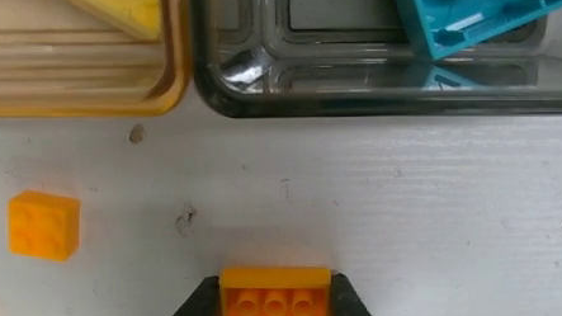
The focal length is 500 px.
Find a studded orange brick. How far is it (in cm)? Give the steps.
Location: (43, 221)
Endpoints: (39, 257), (48, 194)
Apparent span = sqrt((48 - 39)**2 + (257 - 194)**2) = 64 px
Physical span ~ 1.8 cm
Depth = focal length * physical span / apparent span = 500 * 1.8 / 64 = 14.1 cm
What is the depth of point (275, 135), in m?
0.135
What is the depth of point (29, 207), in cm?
13.7
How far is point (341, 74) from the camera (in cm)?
12.0
